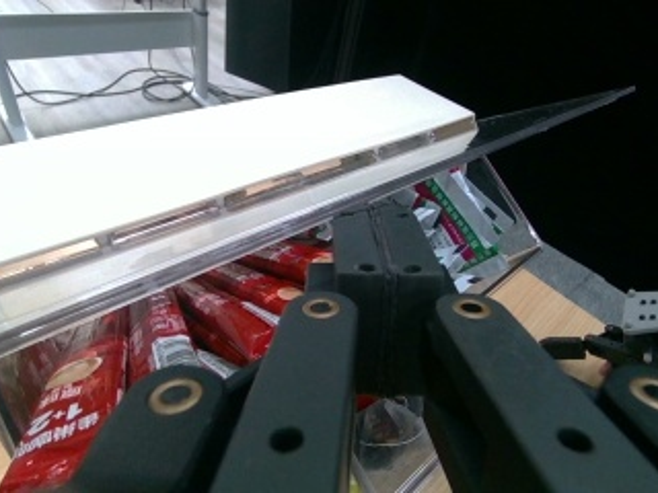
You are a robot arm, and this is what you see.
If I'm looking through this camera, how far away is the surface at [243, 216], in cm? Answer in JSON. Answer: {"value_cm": 17.4}
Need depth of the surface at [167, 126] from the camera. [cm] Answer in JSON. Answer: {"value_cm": 19.8}
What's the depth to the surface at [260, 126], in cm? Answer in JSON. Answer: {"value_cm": 21.3}
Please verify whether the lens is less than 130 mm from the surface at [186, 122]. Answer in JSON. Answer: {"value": false}
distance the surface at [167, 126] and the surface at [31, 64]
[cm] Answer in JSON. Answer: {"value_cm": 246.0}
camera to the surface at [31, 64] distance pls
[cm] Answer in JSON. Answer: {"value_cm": 210.8}
